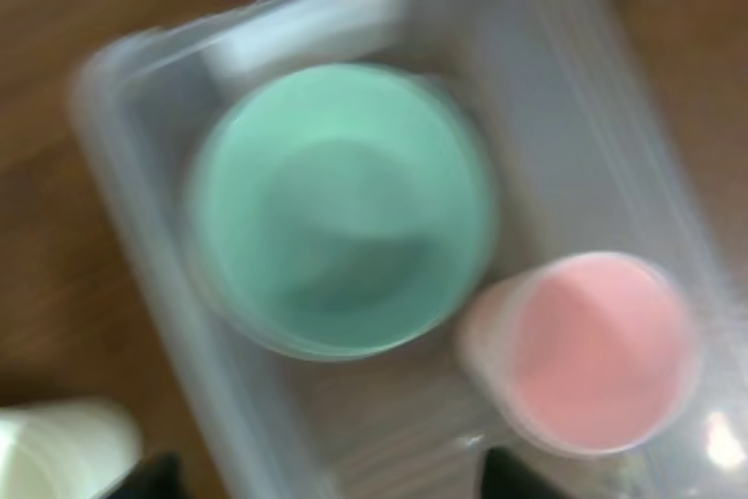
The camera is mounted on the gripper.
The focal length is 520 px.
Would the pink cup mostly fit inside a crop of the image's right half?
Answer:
yes
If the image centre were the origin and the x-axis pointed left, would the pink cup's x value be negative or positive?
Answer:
negative
